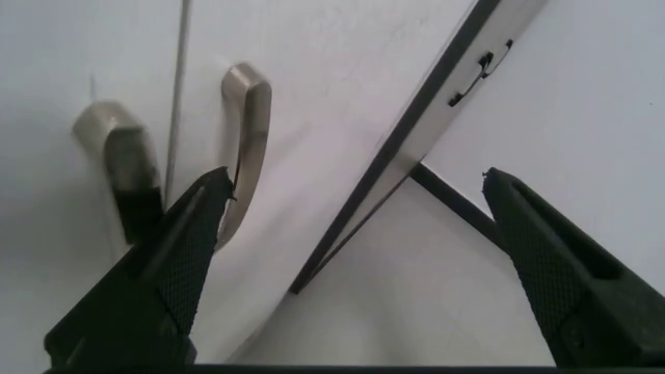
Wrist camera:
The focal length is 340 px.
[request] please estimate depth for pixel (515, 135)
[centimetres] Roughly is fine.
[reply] 88
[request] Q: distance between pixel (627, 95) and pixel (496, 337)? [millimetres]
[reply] 630
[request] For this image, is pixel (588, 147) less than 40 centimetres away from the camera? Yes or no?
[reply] No
